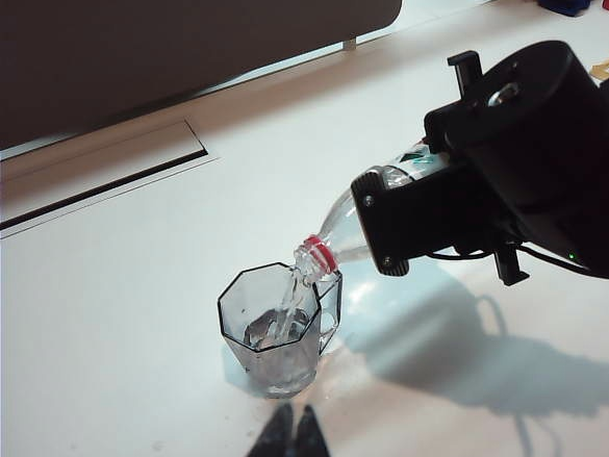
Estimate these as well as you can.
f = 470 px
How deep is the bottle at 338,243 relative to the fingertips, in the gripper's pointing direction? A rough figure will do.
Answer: 23 cm or so.
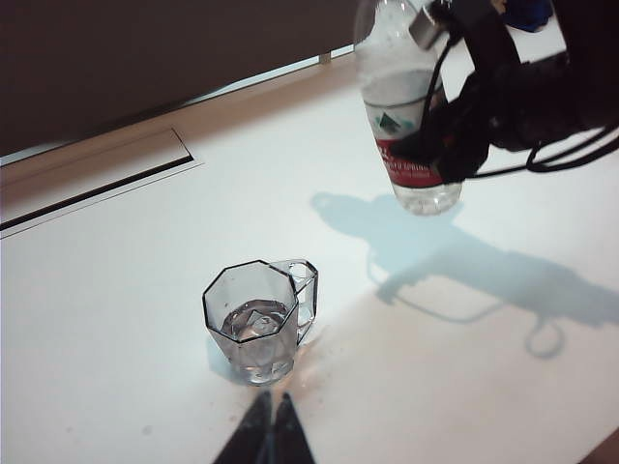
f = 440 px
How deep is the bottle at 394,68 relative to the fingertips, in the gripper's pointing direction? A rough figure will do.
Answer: 29 cm or so.
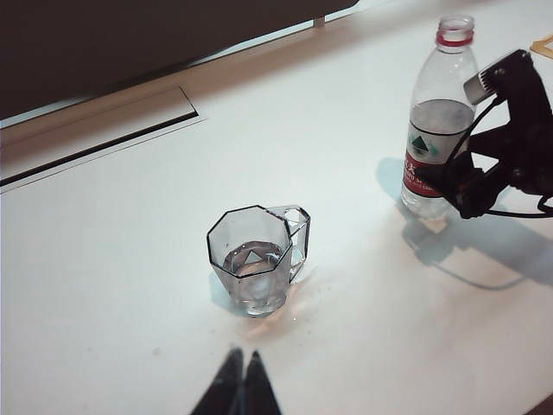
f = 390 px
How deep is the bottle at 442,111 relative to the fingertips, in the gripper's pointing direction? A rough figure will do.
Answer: 32 cm or so.
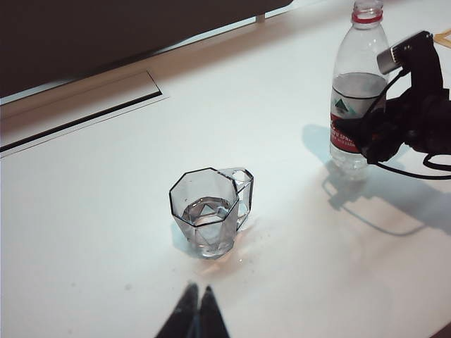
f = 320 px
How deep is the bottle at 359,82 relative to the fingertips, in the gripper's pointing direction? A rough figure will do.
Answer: 32 cm or so.
